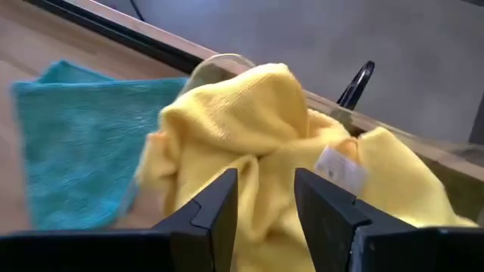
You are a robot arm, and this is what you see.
The lateral correction needed for the blue towel at (x=88, y=113) is to the left.
Lining up the fingers on the yellow towel at (x=240, y=124) means moving them 15 millimeters to the left and 0 millimeters up.
The TCP must translate sideways to align with the white label at (x=335, y=167), by 58 millimeters to the right.
In the gripper's forward direction, the gap from the tips to the yellow towel at (x=240, y=124) measures 77 millimeters.
